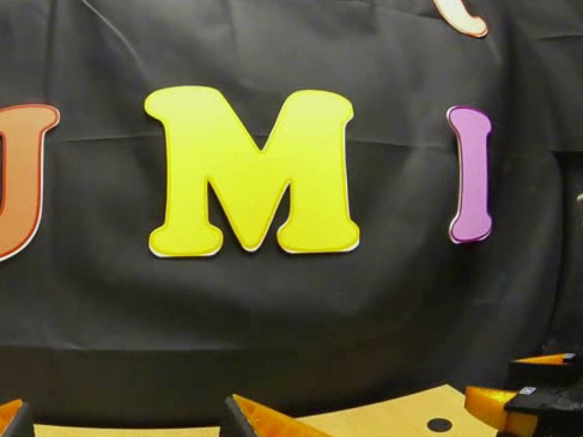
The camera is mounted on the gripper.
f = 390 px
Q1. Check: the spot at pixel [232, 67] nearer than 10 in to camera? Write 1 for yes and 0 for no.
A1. 0

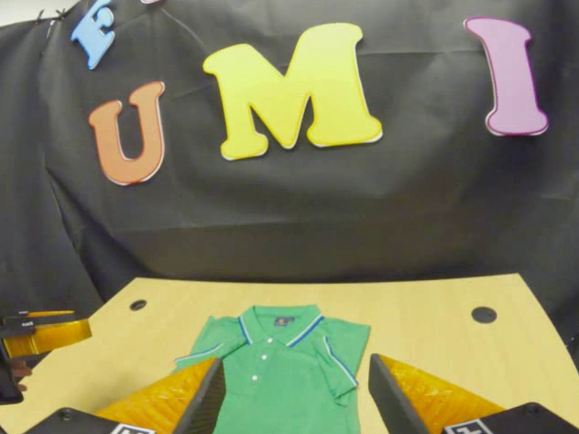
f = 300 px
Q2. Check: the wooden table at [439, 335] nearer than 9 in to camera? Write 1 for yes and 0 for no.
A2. 0

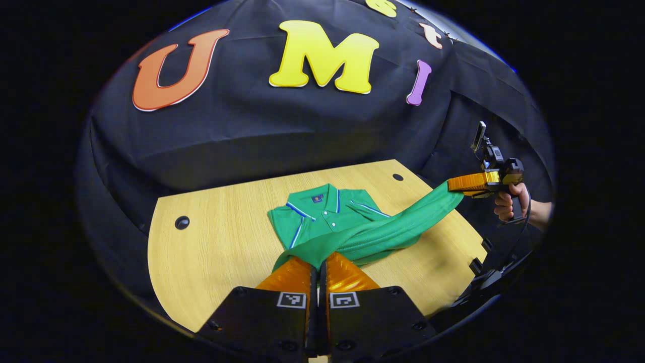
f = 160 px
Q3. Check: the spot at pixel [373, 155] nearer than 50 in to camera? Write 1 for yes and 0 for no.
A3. 1

